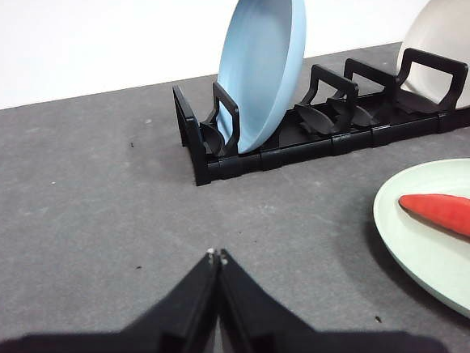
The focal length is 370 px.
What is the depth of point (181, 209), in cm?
36.7
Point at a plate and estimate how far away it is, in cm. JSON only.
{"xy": [431, 253], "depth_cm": 28.3}
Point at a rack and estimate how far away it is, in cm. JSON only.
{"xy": [345, 124], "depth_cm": 42.2}
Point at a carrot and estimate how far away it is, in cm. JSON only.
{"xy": [446, 210], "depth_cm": 29.1}
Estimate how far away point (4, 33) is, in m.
0.644
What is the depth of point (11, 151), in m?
0.528
